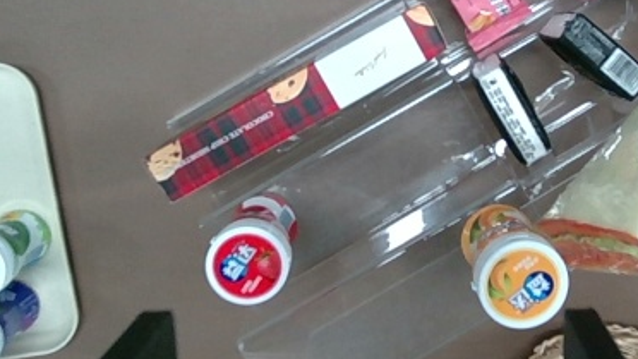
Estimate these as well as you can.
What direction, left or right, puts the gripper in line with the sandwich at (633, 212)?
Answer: right
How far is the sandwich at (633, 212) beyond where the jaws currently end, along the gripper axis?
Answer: 22.2 cm
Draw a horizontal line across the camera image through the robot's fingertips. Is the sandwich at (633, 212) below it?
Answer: no
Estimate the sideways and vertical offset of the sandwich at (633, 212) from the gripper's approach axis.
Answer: right: 13.3 cm; down: 4.6 cm
